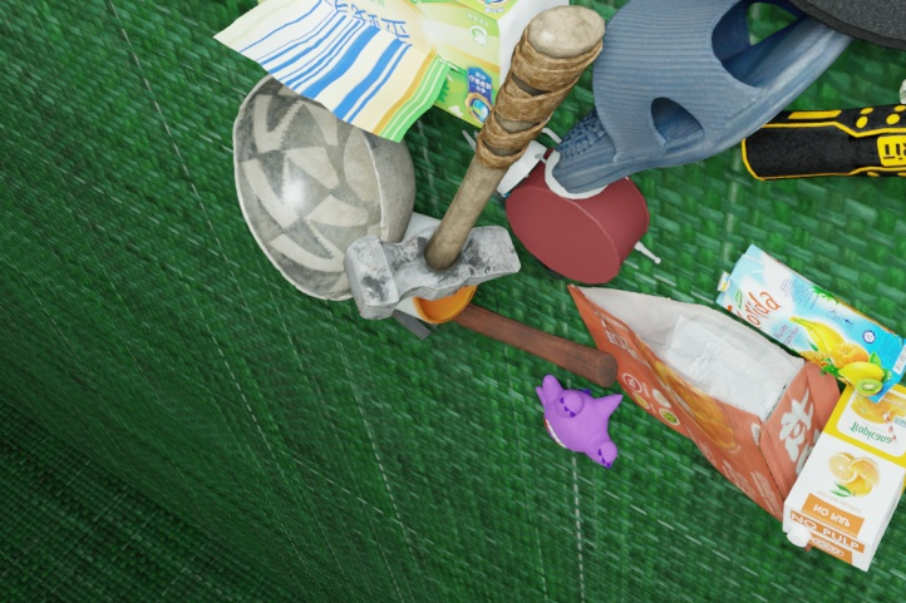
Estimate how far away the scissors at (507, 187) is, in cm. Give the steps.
Edges: (464, 132), (526, 247)
True size parallel to the image plane ~ 9.8 cm
Apparent size = sqrt((526 - 464)**2 + (247 - 132)**2) = 131 px
Focal length ~ 1150 px
Distance = focal length * true size / apparent size = 1150 * 9.8 / 131 = 86.0 cm
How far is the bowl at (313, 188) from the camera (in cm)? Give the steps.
Edges: (233, 129), (410, 219)
True size parallel to the image plane ~ 15.5 cm
Apparent size = sqrt((410 - 233)**2 + (219 - 129)**2) = 199 px
Distance = focal length * true size / apparent size = 1150 * 15.5 / 199 = 89.6 cm
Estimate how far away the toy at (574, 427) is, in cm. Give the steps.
Edges: (536, 387), (615, 410)
True size parallel to the image plane ~ 7.4 cm
Apparent size = sqrt((615 - 536)**2 + (410 - 387)**2) = 82 px
Distance = focal length * true size / apparent size = 1150 * 7.4 / 82 = 103.8 cm
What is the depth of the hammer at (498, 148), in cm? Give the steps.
Edges: (604, 20), (366, 319)
True size parallel to the image plane ~ 22.3 cm
Apparent size = sqrt((604 - 366)**2 + (319 - 20)**2) = 382 px
Distance = focal length * true size / apparent size = 1150 * 22.3 / 382 = 67.1 cm
